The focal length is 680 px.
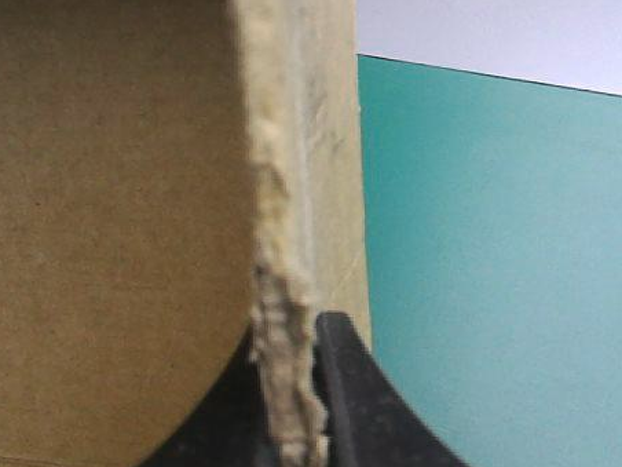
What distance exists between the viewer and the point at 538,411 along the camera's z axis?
44.1 cm

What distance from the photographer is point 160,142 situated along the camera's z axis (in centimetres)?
21.4

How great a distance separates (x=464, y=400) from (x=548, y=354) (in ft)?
0.206

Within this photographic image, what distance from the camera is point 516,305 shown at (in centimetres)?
47.8

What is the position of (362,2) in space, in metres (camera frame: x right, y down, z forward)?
(0.150, -0.669, 1.931)

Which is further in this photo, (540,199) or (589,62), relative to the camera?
(589,62)

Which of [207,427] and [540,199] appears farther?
[540,199]

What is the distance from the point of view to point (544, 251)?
494mm

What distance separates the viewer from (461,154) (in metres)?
0.549

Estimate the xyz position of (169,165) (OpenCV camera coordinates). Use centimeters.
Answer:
(-4.5, -2.2, 21.6)

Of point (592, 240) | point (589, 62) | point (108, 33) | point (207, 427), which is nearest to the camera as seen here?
point (207, 427)

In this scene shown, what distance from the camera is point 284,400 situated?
9.1 cm

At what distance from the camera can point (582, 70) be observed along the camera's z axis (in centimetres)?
162.5

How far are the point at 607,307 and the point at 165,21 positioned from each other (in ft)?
1.225

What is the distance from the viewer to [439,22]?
1.817 meters

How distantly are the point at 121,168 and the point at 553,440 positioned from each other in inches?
13.03

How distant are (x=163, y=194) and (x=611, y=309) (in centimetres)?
35.3

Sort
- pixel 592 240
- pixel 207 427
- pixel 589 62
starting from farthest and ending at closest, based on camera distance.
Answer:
pixel 589 62 → pixel 592 240 → pixel 207 427

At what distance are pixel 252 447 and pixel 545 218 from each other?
0.465m

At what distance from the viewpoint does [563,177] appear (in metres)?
0.520

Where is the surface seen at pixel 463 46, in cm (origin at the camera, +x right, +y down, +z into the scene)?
(39.5, -48.7, 175.1)

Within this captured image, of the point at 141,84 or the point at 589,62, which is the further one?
the point at 589,62

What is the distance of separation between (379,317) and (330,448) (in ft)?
1.353
